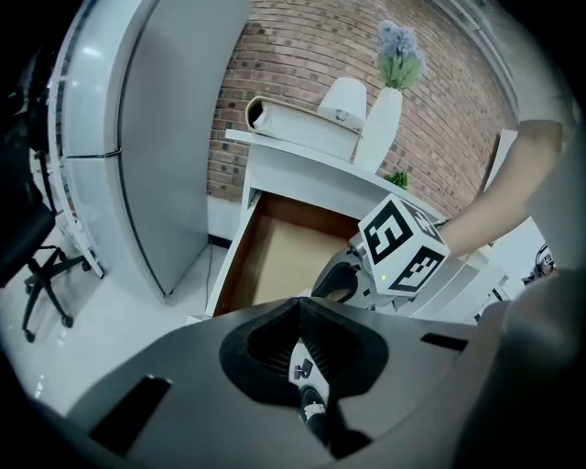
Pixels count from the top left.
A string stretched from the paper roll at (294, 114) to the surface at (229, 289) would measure 29.6 centimetres.
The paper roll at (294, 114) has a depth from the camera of 14.4 centimetres.
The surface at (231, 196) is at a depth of 80.6 centimetres.
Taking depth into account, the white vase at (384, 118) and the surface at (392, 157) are 62.8 centimetres apart.
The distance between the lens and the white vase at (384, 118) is 21.5 centimetres.
